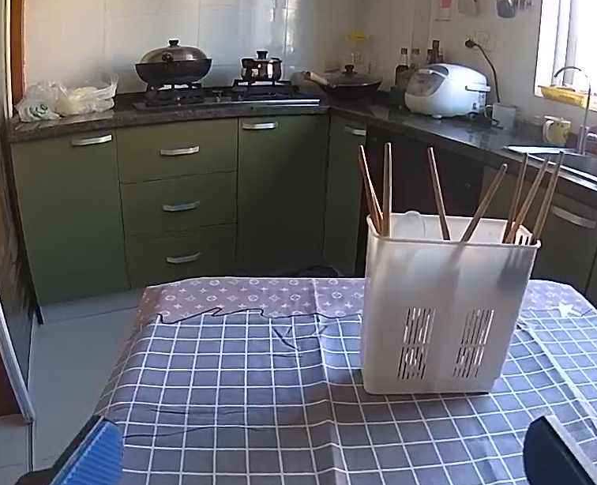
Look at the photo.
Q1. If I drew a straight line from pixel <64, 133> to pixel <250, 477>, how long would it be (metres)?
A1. 1.579

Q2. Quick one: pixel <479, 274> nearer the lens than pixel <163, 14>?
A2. Yes.

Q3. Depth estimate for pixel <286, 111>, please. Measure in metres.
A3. 1.899

